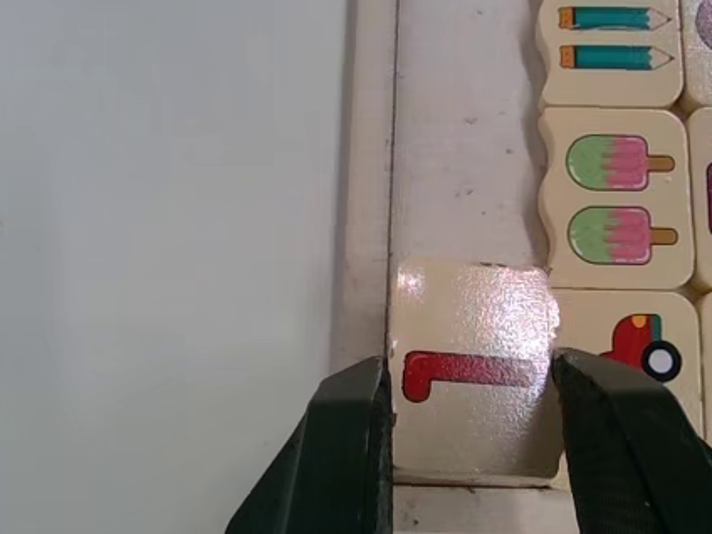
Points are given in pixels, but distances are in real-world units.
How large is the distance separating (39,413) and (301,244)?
0.06 metres

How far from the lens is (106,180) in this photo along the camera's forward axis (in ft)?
0.45

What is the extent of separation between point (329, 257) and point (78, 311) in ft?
0.16

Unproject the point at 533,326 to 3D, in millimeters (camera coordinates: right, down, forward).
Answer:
(28, 9, 103)

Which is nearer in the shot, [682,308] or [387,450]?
[387,450]

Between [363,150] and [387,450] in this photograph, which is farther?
[363,150]

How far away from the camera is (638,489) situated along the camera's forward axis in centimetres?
6.4

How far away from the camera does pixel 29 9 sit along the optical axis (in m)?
0.15

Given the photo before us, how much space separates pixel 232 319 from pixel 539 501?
0.215 feet

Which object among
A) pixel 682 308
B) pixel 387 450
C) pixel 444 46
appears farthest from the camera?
pixel 444 46

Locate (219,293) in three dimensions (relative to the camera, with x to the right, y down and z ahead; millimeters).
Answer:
(-26, 5, 129)

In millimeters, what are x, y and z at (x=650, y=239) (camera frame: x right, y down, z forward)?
(54, -5, 118)

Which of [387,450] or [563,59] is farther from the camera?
[563,59]

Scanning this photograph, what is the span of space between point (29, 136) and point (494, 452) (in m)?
0.11

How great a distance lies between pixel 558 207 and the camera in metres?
0.12

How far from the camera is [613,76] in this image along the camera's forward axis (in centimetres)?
12.7

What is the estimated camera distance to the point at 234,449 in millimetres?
122

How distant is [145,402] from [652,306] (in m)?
0.10

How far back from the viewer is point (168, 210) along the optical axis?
0.439ft

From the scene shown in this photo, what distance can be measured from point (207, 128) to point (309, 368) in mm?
53

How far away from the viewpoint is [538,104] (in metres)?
0.13

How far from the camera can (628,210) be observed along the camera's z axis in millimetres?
120

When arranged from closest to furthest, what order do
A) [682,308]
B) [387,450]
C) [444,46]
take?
[387,450]
[682,308]
[444,46]
